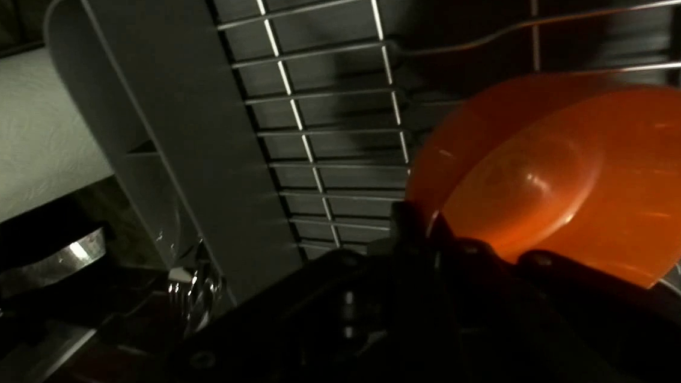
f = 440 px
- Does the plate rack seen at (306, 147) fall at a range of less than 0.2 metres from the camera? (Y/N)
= N
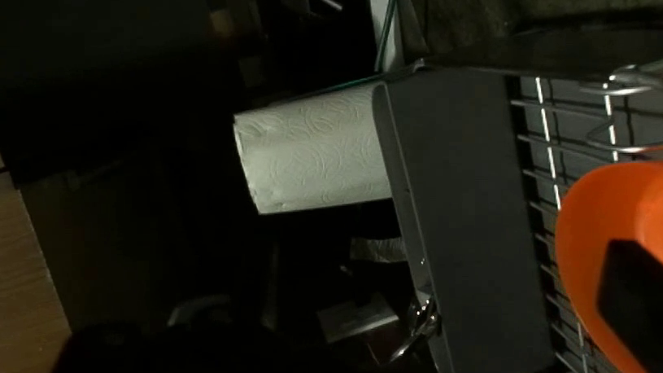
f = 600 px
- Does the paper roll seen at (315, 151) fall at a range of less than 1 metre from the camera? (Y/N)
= Y
